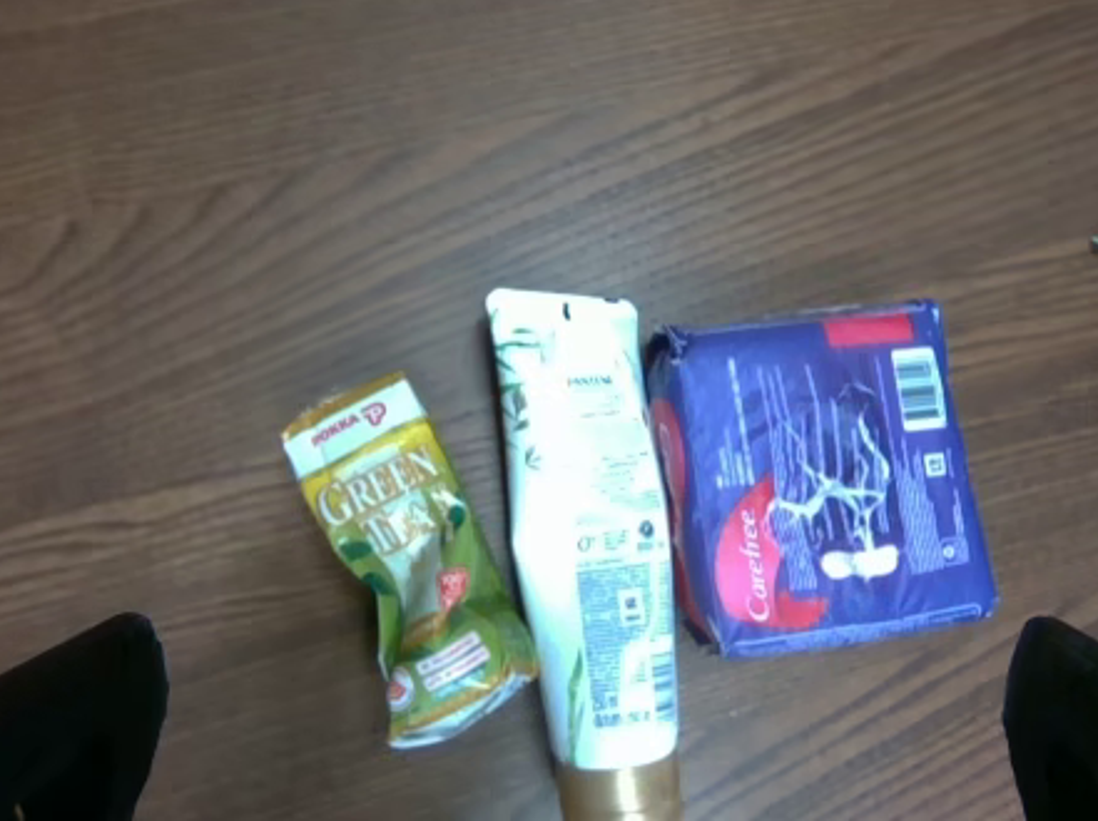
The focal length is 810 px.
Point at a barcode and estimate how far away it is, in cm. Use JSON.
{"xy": [922, 396], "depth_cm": 31.9}
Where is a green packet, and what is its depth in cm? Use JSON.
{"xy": [379, 483], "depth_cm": 30.1}
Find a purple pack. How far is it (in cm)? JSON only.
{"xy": [832, 558], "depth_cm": 30.6}
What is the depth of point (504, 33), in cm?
38.2
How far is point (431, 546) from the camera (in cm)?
29.7
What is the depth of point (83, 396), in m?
0.336
